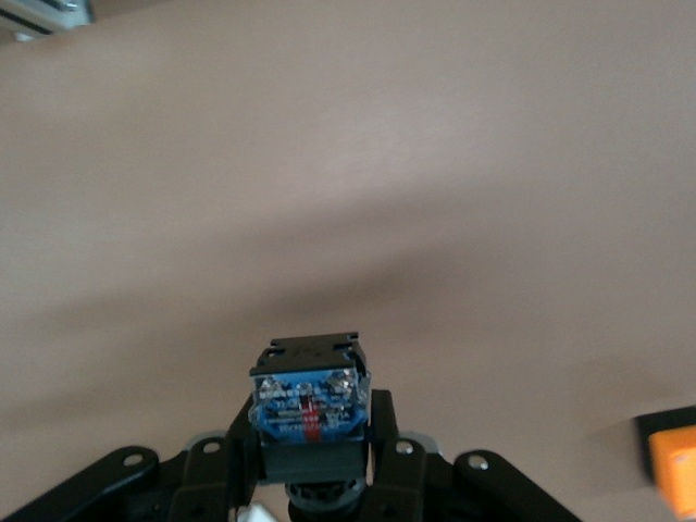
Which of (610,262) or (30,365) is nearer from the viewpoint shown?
(610,262)

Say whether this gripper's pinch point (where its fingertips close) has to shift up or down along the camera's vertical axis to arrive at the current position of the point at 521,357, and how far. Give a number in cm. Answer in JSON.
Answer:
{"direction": "down", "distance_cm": 4.5}

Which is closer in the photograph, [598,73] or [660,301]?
[598,73]

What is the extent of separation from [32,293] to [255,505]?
14.35 inches

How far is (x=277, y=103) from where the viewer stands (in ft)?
1.39

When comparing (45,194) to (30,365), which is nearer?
(45,194)

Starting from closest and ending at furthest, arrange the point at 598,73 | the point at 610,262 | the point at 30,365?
the point at 598,73
the point at 610,262
the point at 30,365

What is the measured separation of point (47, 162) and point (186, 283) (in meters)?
0.20

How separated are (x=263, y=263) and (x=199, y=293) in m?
0.08

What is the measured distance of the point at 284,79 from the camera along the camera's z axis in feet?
1.37

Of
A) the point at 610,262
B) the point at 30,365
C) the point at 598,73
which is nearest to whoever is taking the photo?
the point at 598,73

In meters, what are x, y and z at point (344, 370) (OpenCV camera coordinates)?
(-0.002, 0.032, 0.124)

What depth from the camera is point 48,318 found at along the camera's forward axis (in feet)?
1.59

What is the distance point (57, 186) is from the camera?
452 mm

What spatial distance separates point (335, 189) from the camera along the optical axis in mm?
437

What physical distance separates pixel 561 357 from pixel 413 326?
16.6 cm

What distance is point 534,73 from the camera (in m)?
0.40

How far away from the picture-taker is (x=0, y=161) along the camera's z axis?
0.45 metres

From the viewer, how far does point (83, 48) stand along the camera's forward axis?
42.2cm

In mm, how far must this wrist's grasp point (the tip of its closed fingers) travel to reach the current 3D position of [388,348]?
311

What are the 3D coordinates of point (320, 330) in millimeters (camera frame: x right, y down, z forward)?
(-34, 75, 469)

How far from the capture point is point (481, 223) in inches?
17.14

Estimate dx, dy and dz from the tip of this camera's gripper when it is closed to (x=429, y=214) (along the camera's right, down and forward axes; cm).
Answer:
(9.2, -10.9, 27.3)

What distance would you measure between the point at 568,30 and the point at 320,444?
0.44 m

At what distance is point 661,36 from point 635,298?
255mm

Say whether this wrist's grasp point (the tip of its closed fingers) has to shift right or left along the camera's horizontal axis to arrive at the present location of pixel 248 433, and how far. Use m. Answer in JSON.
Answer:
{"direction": "left", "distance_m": 0.020}

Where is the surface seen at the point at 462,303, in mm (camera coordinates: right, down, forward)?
(121, 44, 454)
